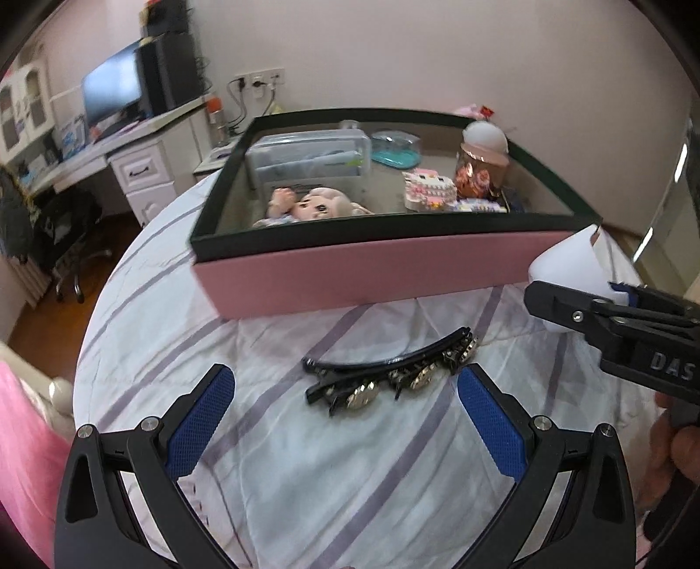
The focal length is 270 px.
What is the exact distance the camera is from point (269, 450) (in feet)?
0.328

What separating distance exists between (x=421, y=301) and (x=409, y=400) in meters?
0.062

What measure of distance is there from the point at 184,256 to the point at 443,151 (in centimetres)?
32.4

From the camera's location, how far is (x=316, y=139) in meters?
0.176

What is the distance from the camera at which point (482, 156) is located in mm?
181

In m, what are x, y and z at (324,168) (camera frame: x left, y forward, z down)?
(0.014, 0.185, -0.088)

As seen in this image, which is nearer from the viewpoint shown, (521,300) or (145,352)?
(145,352)

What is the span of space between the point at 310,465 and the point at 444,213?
128mm

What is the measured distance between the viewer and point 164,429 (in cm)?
6.0

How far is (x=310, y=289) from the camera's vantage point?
140 millimetres

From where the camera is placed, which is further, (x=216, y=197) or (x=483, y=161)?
(x=483, y=161)

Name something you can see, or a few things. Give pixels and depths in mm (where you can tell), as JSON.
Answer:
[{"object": "clear case", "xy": [306, 158]}, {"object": "doll", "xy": [315, 205], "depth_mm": 156}, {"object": "black jewelled hair clip", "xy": [393, 372], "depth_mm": 122}, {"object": "shell", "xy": [568, 267], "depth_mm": 102}]

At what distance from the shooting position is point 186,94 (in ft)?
2.649

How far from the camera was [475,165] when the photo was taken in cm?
18.2

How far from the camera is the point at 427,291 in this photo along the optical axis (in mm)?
155

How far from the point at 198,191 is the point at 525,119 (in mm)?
1645

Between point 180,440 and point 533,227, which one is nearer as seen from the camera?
point 180,440

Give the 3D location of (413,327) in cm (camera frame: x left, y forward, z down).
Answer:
(-3.8, 14.4, 2.2)
